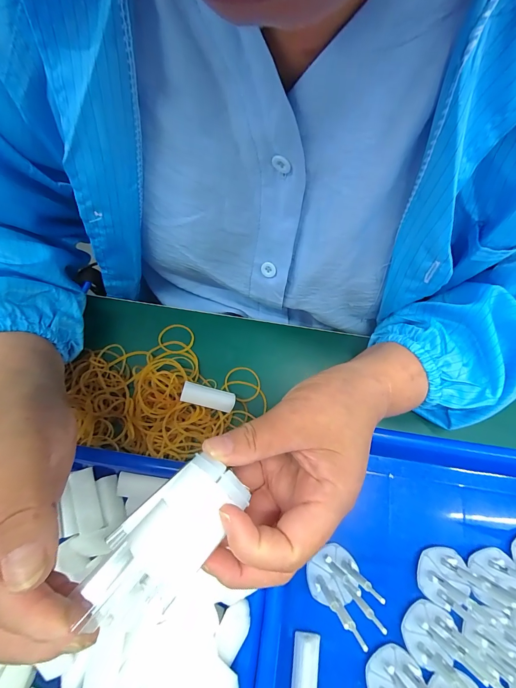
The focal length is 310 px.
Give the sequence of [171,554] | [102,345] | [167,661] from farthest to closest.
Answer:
[102,345], [167,661], [171,554]

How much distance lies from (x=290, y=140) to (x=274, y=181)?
3.1 centimetres

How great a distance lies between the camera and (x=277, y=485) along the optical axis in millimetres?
191

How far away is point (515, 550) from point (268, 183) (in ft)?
1.094

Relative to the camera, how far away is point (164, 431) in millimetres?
251

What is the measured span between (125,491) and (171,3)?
29.6cm

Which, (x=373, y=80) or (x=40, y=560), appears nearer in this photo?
(x=40, y=560)

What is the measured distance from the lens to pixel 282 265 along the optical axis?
0.795 ft

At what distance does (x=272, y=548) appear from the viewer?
0.473 feet

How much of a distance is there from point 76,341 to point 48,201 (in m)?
0.117

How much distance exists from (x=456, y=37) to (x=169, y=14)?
0.128 meters

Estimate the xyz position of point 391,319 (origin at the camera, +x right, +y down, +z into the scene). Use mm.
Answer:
(113, -21, 264)

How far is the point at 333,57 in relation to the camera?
0.481ft

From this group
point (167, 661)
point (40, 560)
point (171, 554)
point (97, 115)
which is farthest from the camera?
point (167, 661)

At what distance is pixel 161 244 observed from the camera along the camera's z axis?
0.840 ft

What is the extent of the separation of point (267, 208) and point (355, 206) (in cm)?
6.3

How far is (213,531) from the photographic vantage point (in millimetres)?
151

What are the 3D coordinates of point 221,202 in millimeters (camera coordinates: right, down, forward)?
(-25, -98, 216)

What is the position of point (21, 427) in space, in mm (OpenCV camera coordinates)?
(-113, 40, 149)

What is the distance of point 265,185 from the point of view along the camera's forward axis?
0.686 ft

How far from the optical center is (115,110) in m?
0.169

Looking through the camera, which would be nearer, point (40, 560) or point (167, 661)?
point (40, 560)
